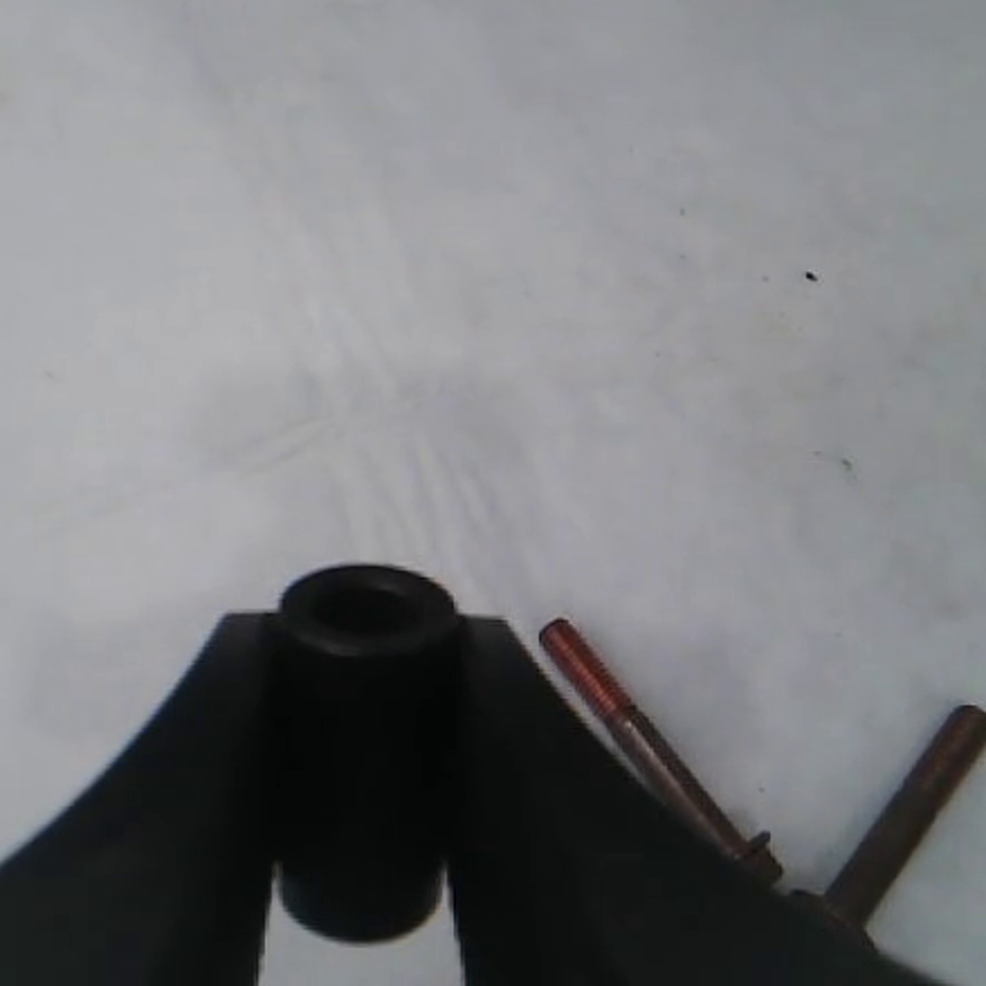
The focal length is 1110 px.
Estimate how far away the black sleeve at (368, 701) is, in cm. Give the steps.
True size ≈ 3.8 cm
Endpoints: (358, 942), (375, 568)
Size in pixels = √((375 − 358)² + (942 − 568)²) = 374 px
Distance = focal length × true size ÷ size in pixels = 1110 × 3.8 ÷ 374 = 11.3 cm
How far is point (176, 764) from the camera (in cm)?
8.5
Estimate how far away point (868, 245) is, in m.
0.338
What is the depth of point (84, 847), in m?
0.074
